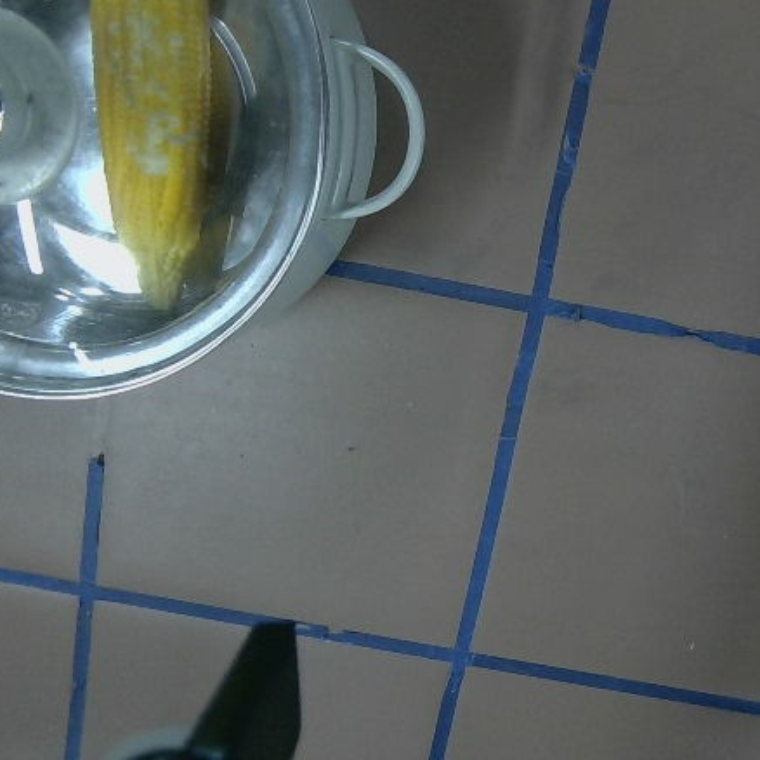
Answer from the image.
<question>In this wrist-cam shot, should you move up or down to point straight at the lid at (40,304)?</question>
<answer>up</answer>
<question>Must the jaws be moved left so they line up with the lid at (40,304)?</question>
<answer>yes</answer>
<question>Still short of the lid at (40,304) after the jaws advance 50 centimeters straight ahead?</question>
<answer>no</answer>
